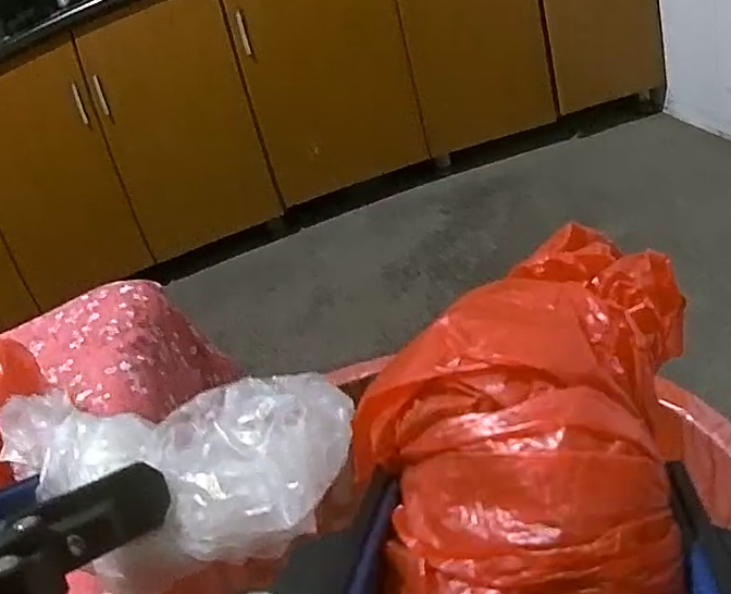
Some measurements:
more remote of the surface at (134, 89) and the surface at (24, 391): the surface at (134, 89)
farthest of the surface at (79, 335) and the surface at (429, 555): the surface at (79, 335)
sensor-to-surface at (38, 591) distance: 0.117 meters
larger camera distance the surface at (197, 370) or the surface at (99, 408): the surface at (197, 370)
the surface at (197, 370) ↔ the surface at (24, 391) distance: 0.199 meters
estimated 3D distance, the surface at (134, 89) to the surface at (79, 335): 1.214 meters
